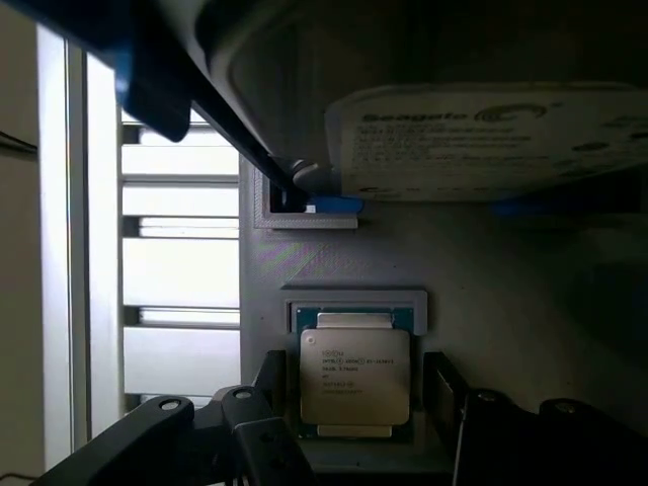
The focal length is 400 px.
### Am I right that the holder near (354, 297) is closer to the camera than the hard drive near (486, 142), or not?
no

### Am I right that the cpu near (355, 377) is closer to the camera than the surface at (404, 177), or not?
no

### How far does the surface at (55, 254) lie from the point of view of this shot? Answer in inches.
The surface at (55, 254) sits about 6.8 inches away.

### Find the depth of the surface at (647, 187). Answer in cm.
Approximately 11.7 centimetres.

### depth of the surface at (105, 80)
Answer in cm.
It's 17.0 centimetres away.

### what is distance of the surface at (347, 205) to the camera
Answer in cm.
The depth is 15.0 centimetres.

